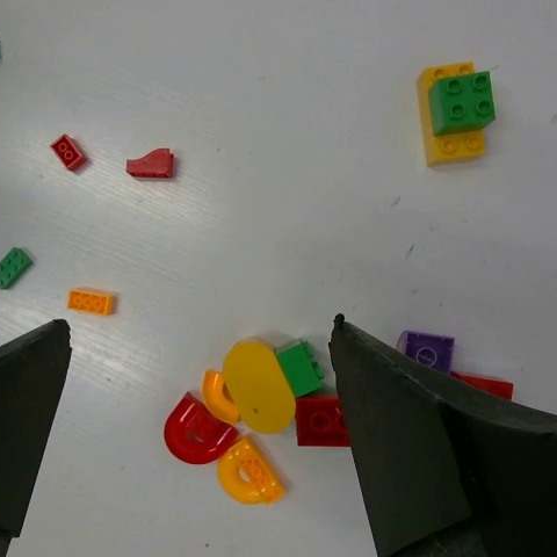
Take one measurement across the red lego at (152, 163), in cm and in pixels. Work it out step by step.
Physical size ≈ 3.5 cm
Endpoints: (127, 163), (173, 163)
Size in pixels = 173 - 127 = 46 px
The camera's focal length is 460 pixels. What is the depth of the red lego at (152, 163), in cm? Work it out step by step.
Depth = focal length · physical size / size in pixels = 460 · 3.5 / 46 = 35.0 cm
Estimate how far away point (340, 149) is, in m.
0.331
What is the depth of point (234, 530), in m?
0.335
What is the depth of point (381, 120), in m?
0.327
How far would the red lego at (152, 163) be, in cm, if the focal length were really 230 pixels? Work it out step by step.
Depth = focal length · physical size / size in pixels = 230 · 3.5 / 46 = 17.5 cm
